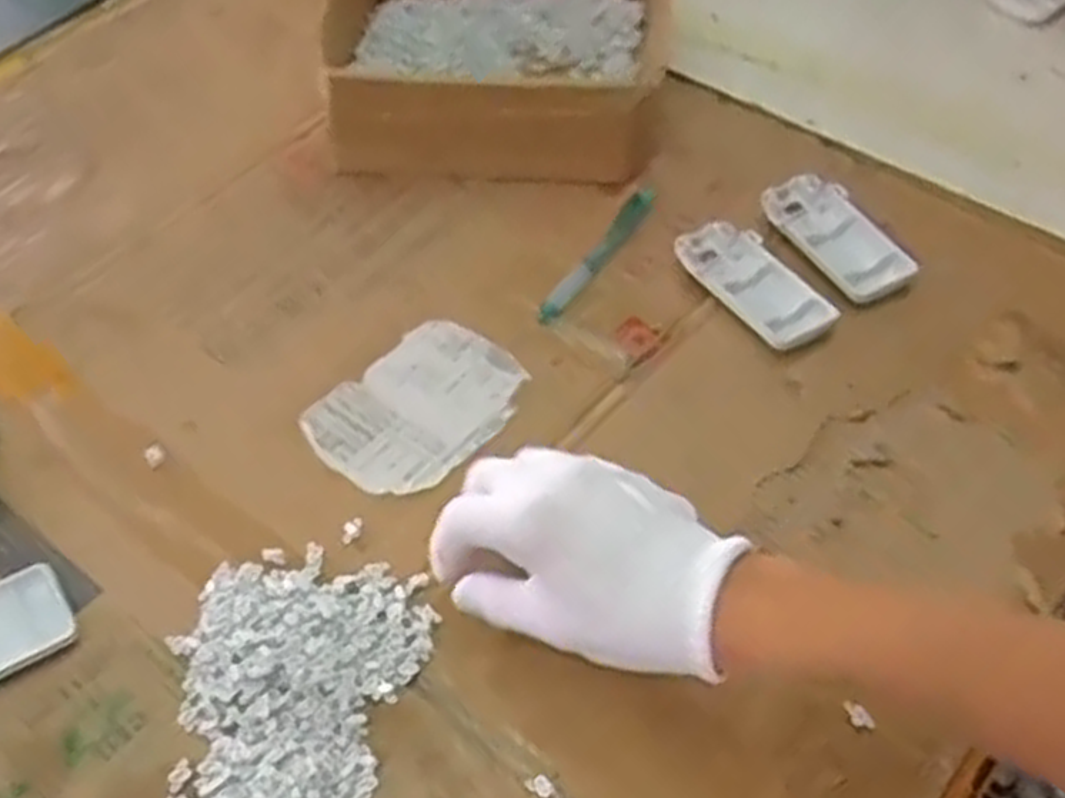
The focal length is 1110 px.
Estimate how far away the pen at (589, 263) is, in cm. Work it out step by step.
Edge pixels: (652, 190), (543, 322)
Physical span across the line of sight ≈ 10.0 cm
Span in pixels = √((652 − 543)² + (322 − 190)²) = 171 px
Depth = focal length × physical span ÷ span in pixels = 1110 × 10.0 ÷ 171 = 64.9 cm
